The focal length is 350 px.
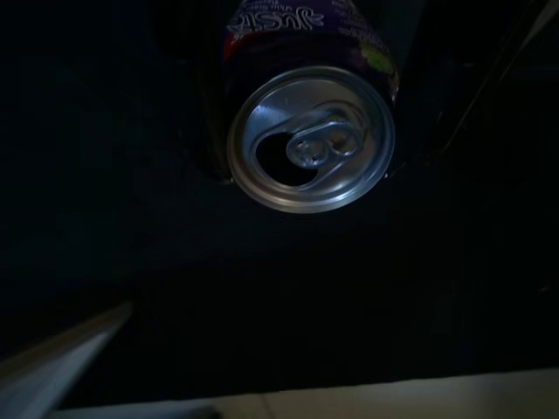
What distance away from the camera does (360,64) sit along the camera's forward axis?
0.080 m

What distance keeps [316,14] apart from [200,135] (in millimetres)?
41

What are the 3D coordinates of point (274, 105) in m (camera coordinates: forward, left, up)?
(0.083, 0.002, 0.026)

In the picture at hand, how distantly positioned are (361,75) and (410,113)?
1.5 centimetres

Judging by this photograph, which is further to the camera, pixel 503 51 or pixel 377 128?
pixel 377 128

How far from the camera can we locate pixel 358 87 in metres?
0.082

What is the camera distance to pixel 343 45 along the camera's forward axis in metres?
0.080

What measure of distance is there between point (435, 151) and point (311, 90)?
33mm

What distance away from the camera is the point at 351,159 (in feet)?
0.307

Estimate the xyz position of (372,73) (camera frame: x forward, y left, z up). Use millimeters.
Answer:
(81, -22, 33)

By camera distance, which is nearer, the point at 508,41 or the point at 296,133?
the point at 508,41

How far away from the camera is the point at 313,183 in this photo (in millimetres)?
96

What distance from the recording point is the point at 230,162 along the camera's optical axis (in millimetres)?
88

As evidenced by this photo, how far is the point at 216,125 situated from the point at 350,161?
0.037 metres

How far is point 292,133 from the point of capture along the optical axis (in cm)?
8.8

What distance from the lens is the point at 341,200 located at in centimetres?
10.0

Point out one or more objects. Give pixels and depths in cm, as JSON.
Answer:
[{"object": "purple can", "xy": [312, 149], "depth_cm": 9.1}]
